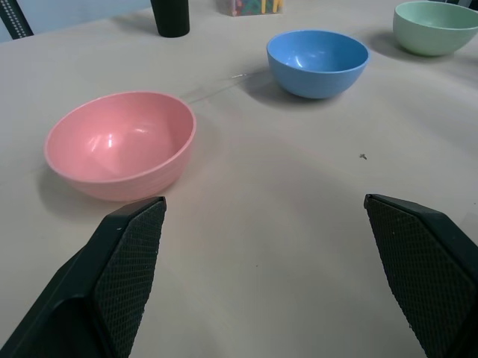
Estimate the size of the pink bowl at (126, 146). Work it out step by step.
Real size ≈ 12.2 cm
Edge pixels: (45, 152), (191, 142)
Apparent size = sqrt((191 - 45)^2 + (152 - 142)^2) = 146 px
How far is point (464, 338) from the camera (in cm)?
6.0
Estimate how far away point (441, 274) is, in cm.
6.5
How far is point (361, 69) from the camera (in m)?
0.346
